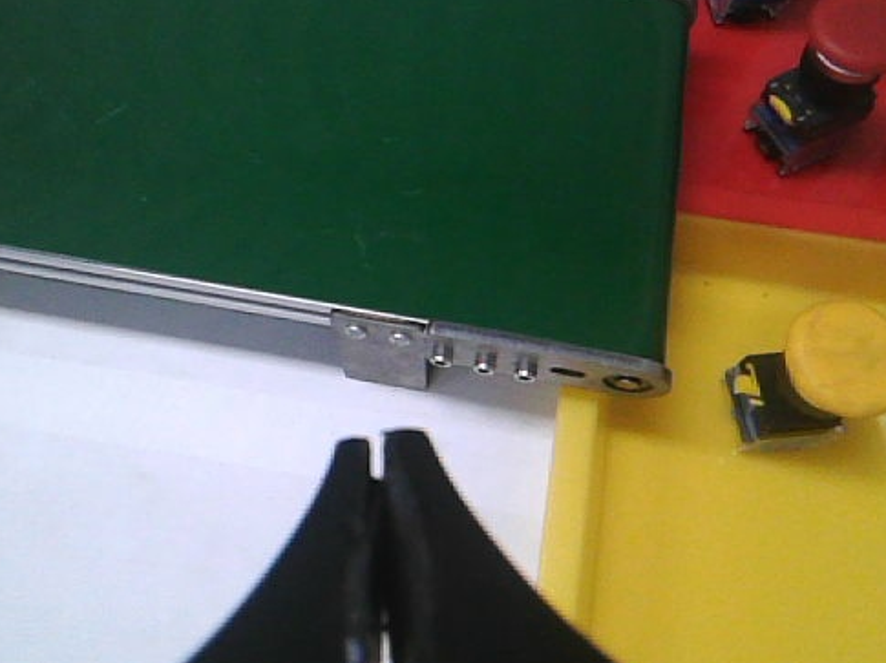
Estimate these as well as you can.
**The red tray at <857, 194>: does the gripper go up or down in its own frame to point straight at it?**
down

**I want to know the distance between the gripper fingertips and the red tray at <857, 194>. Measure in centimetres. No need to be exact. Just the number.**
34

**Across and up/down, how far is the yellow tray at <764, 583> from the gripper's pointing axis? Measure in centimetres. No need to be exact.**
14 right and 15 down

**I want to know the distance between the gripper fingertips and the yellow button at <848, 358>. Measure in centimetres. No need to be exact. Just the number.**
22

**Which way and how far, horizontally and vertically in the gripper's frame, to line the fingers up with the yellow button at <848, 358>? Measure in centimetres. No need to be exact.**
14 right and 6 down

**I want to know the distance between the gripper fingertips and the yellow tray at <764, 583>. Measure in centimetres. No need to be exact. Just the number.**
26

